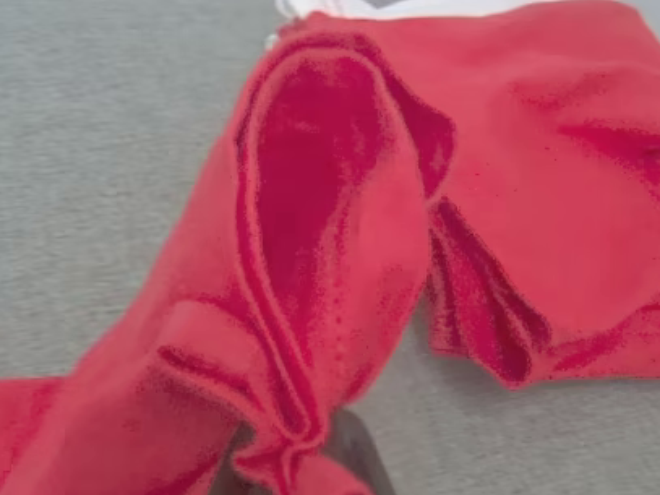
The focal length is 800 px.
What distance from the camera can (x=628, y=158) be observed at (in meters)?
0.291

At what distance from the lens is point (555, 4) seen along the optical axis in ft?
1.000

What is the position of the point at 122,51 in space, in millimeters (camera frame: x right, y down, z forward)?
(-79, -72, 322)

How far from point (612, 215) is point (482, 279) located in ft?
0.218

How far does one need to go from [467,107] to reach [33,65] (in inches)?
6.45

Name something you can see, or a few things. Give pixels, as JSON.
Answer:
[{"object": "pinched red cloth", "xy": [326, 192]}]

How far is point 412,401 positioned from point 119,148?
13.3 centimetres

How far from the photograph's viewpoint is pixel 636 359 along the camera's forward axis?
0.234m

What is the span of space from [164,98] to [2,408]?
140 millimetres

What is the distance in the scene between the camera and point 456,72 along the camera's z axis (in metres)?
0.268

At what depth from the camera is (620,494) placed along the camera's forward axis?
0.728ft

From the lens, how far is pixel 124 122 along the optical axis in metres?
0.291

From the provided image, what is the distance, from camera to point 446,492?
21.1 cm

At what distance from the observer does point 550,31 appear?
0.970 feet

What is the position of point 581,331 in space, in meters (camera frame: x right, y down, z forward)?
(0.065, 0.022, 0.208)
